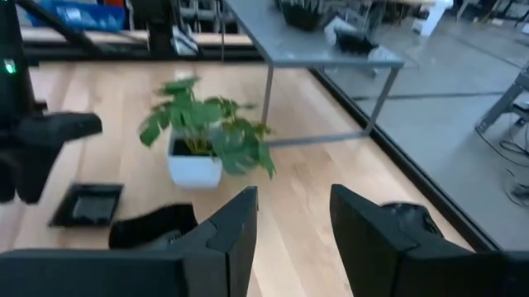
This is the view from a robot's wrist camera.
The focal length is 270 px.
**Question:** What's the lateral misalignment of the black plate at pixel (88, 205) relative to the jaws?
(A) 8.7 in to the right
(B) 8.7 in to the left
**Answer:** (B)

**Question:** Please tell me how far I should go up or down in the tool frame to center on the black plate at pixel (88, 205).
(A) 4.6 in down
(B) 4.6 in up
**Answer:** (A)

